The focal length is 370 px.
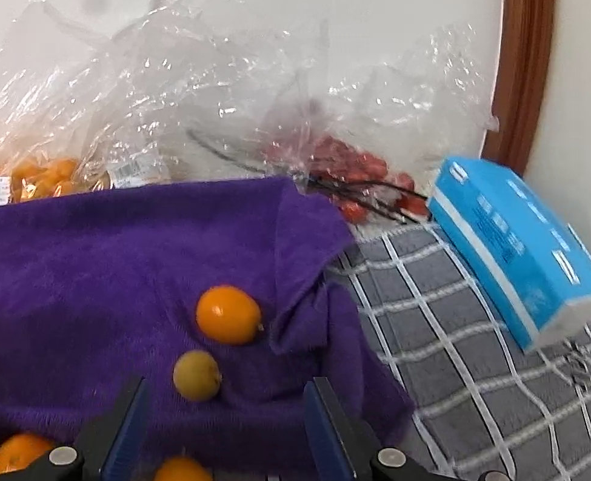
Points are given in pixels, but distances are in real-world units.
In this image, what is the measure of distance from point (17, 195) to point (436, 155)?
1.517 ft

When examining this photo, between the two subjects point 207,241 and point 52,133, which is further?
point 52,133

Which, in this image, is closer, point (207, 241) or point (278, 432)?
point (278, 432)

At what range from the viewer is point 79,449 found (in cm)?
6.4

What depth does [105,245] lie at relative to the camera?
0.898 ft

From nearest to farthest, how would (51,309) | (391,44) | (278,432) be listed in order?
1. (278,432)
2. (51,309)
3. (391,44)

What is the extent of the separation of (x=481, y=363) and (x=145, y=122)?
1.009 feet

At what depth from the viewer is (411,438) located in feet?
0.549

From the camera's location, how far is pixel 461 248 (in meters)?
0.277

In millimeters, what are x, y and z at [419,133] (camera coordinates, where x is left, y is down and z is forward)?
(-138, -119, 384)

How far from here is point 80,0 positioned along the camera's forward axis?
0.302m

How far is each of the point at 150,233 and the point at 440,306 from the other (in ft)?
0.744

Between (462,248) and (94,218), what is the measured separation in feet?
0.981

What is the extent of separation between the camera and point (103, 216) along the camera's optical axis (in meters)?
0.281

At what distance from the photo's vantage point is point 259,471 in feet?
0.485

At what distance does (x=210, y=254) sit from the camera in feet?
0.893

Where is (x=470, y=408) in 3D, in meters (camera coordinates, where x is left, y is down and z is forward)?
(-0.102, 0.088, 0.179)

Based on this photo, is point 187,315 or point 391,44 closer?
point 187,315

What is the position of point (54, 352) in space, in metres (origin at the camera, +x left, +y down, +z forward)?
(0.147, 0.067, 0.187)

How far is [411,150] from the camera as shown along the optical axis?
387 mm

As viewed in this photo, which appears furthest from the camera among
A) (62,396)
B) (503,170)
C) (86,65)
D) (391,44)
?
(391,44)

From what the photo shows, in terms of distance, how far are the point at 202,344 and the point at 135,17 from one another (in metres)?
0.355

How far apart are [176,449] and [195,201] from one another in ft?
0.655
